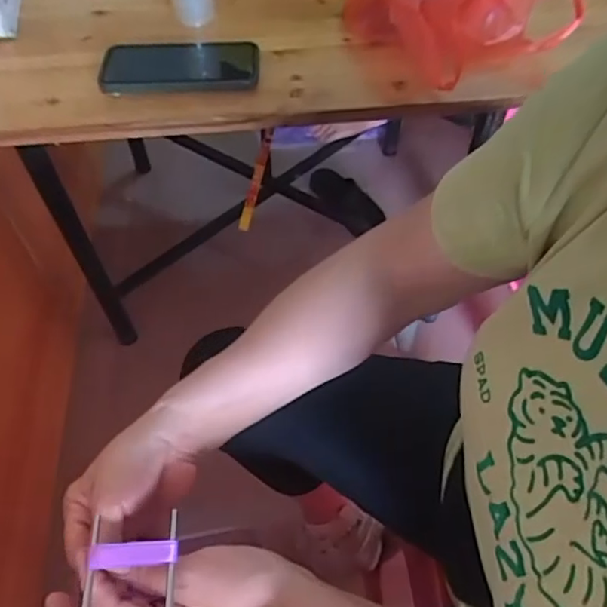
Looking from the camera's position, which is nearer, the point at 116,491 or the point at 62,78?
the point at 116,491

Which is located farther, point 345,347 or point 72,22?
point 72,22

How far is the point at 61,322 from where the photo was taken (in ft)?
4.052

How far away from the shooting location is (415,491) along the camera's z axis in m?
0.611

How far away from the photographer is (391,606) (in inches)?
42.68

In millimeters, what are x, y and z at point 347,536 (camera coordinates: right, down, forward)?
(68, 362, 920)

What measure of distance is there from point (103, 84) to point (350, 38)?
278 mm

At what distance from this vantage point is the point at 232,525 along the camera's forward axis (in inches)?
38.46

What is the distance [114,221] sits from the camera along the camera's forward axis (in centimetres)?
156.6

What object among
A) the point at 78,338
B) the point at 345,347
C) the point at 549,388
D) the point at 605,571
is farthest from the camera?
the point at 78,338

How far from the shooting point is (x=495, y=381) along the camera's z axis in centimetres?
35.0

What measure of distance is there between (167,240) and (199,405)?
1.202m

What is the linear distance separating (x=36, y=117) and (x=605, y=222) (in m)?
0.551

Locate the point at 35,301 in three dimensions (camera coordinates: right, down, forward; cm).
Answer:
(-52.0, -0.4, 113.1)

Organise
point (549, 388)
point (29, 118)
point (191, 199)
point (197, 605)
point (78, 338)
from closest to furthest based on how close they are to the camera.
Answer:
point (549, 388) < point (197, 605) < point (29, 118) < point (78, 338) < point (191, 199)

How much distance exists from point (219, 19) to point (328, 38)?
0.134m

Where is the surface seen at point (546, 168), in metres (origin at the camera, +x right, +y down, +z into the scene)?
(0.117, -0.065, 0.289)

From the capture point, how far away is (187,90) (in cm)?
60.6

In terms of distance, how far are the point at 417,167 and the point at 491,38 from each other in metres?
1.138

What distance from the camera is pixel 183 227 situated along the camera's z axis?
1576 millimetres

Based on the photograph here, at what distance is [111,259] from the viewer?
1.529 metres

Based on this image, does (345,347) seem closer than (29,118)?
Yes

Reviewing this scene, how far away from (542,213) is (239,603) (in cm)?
27.3
